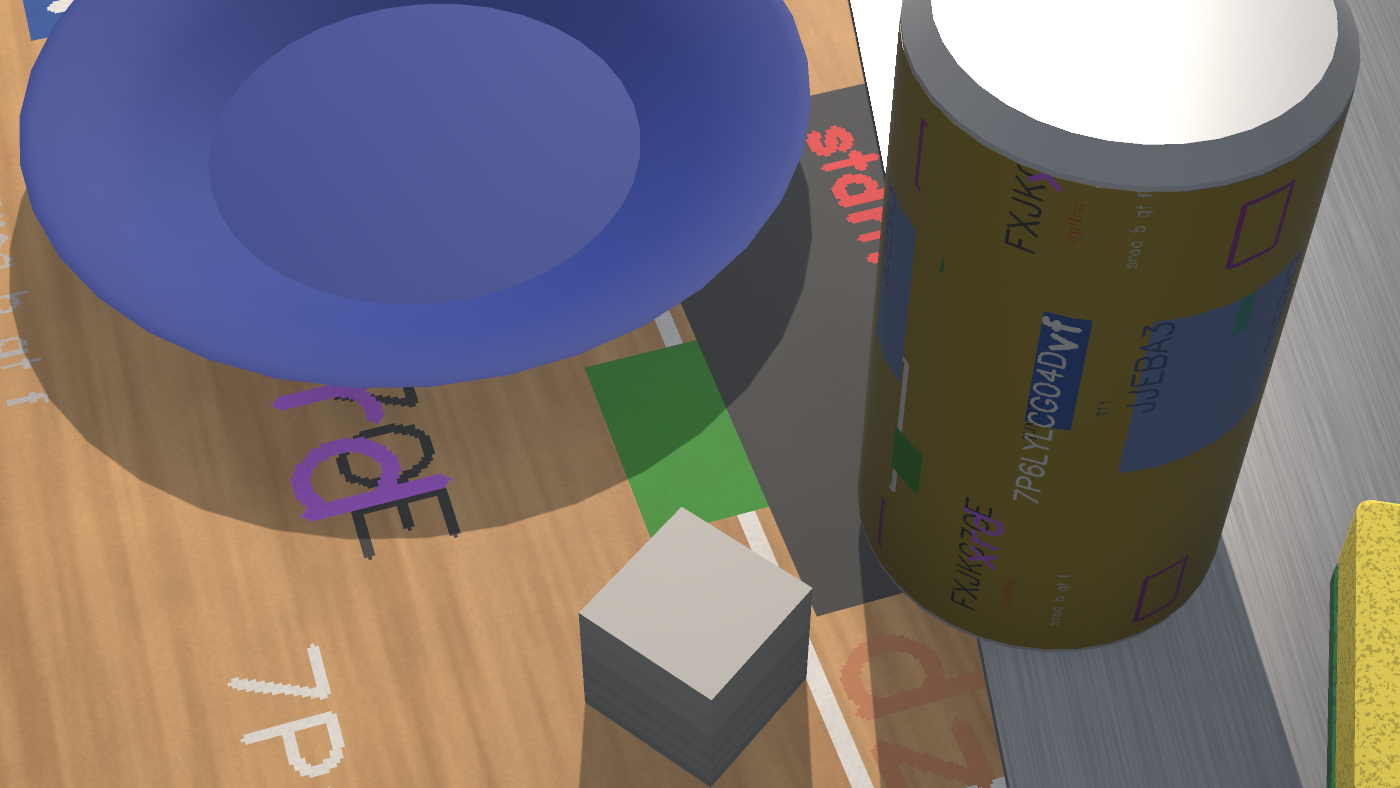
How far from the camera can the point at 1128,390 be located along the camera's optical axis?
1.113ft

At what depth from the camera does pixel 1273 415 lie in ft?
1.421

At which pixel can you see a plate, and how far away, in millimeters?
[408,172], 473 millimeters

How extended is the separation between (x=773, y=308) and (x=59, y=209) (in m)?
0.142

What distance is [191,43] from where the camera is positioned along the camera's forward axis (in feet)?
1.606

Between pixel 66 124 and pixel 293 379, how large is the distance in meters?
0.090

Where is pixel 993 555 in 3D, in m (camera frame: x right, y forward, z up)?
(0.049, 0.376, -0.027)

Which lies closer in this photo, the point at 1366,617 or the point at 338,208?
the point at 1366,617

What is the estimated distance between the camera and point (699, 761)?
0.380 m

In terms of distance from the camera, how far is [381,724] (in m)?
0.392

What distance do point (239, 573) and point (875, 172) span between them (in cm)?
16.0

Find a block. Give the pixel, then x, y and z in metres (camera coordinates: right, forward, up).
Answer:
[695,645], at (-0.001, 0.369, -0.041)

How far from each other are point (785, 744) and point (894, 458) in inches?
2.10

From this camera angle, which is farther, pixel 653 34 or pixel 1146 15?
pixel 653 34

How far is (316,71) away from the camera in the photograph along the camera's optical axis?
49.3 cm

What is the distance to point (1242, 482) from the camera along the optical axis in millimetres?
423

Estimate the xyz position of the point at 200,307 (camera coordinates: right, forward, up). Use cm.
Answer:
(-9.6, 43.4, 1.7)

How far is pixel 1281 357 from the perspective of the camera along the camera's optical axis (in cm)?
44.2

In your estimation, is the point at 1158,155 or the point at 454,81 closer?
the point at 1158,155
